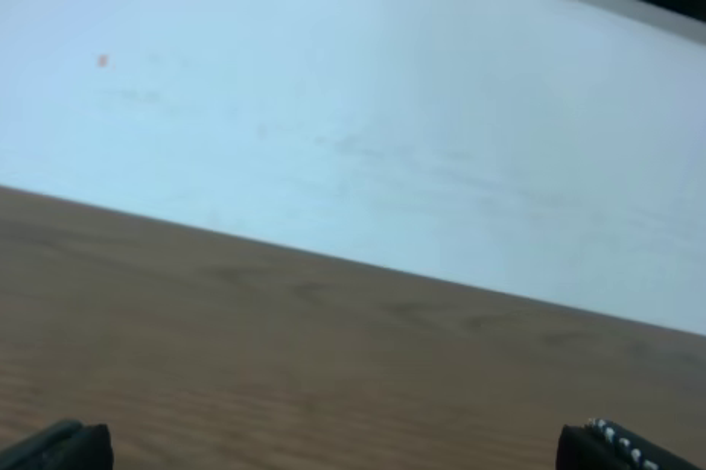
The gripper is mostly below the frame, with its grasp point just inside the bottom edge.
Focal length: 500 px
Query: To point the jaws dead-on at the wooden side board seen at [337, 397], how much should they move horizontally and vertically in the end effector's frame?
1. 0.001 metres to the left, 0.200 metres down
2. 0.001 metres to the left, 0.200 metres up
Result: 1. 0.001 metres to the left, 0.200 metres down
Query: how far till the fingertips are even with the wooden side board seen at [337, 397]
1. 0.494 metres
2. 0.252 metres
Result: 2. 0.252 metres
